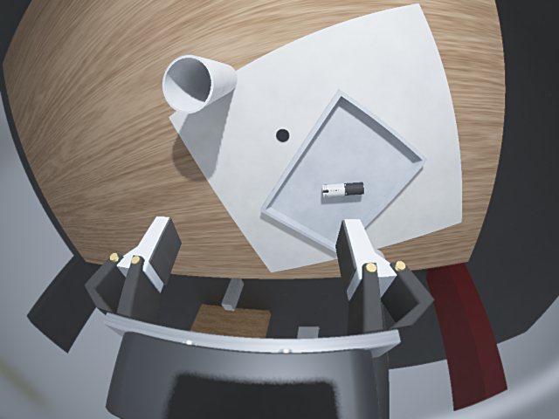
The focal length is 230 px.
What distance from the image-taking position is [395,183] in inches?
14.03

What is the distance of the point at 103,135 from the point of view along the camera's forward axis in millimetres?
403

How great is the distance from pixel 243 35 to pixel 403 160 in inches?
12.78

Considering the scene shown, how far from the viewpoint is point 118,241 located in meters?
0.626

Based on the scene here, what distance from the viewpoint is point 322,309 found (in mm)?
2108

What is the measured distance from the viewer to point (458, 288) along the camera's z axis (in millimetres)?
1044

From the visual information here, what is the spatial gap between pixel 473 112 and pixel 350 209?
29.6cm

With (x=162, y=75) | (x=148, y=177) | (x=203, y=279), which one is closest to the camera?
(x=162, y=75)

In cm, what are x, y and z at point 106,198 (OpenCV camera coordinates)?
(-50.5, -3.2, 52.0)

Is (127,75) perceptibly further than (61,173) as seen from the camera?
No

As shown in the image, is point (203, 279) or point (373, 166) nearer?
point (373, 166)

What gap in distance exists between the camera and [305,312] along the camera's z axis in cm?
219.5

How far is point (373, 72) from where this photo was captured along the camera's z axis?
0.267 m

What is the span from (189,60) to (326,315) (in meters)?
2.425

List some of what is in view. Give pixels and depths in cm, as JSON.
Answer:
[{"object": "tray", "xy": [342, 161], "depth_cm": 35.4}, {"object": "coin", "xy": [282, 135], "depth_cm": 34.9}, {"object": "battery", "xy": [343, 189], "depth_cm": 36.1}, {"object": "cup", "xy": [196, 83], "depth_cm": 28.2}]

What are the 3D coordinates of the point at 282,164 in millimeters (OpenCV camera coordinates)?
(5, -77, 380)

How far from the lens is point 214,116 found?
0.349m

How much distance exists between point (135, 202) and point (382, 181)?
0.567 metres
